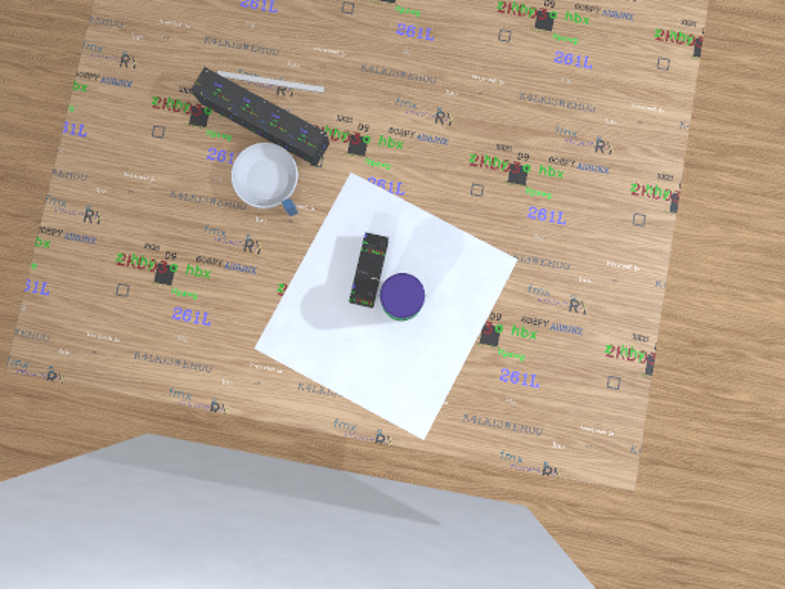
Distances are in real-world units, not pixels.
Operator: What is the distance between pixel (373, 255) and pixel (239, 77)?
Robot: about 42.1 cm
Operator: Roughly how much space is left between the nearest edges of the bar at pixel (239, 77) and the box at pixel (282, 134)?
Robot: about 1.1 cm
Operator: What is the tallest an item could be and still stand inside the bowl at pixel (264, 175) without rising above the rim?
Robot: about 2.6 cm
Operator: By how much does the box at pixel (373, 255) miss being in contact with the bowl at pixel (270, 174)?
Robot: about 14.8 cm
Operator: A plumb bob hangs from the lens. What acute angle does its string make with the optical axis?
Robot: about 5 degrees
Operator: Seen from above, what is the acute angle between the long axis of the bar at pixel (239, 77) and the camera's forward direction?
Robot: about 78 degrees
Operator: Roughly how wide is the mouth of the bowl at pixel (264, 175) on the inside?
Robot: about 11.2 cm
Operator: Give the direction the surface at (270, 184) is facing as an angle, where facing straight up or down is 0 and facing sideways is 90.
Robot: about 0 degrees
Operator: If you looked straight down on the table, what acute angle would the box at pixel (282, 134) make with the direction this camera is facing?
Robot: about 58 degrees
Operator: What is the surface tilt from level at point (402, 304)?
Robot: about 0 degrees
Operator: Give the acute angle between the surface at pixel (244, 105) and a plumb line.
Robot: about 90 degrees
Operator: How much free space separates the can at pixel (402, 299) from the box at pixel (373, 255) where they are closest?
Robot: about 1.0 cm
